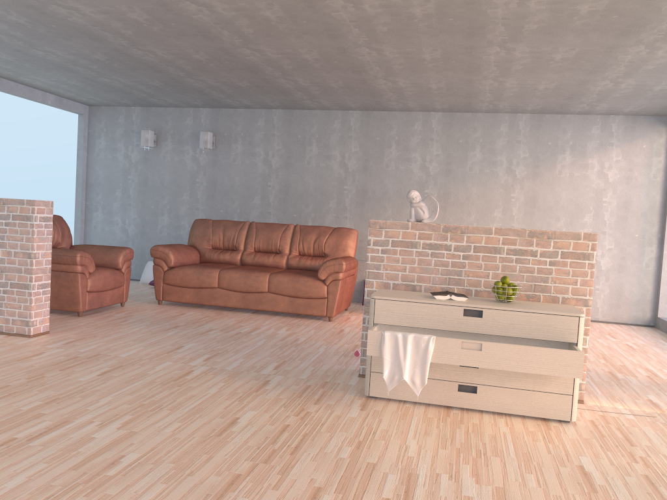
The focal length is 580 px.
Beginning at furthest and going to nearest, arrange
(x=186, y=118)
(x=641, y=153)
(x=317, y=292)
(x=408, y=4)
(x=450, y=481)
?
(x=186, y=118) → (x=641, y=153) → (x=317, y=292) → (x=408, y=4) → (x=450, y=481)

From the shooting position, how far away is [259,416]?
299 cm

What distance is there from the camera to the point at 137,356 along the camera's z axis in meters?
4.07

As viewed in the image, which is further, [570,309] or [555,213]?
[555,213]

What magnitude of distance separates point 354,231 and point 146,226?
10.8ft

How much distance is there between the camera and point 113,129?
827 cm

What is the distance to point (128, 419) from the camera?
285cm

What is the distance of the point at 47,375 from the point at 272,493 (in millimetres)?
2007

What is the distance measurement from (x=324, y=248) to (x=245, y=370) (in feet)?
9.46

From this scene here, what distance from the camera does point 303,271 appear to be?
20.9ft

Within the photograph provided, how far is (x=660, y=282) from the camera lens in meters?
6.70

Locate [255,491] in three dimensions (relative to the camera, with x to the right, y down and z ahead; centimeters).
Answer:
(-29, 91, 218)

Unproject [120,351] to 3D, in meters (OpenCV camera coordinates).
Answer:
(-1.54, 0.73, 4.19)

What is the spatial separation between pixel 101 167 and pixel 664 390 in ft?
24.4

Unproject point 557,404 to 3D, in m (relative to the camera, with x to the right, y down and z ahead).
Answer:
(1.23, 0.85, 3.17)

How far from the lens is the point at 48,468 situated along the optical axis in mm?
2273

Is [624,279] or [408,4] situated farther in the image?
[624,279]

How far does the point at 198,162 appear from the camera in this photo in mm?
8009

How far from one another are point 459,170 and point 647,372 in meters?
3.46

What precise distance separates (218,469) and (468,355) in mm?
1417

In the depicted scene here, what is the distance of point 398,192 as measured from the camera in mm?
7416

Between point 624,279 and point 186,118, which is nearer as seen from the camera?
point 624,279

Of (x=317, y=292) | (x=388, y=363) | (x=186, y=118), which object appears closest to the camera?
(x=388, y=363)
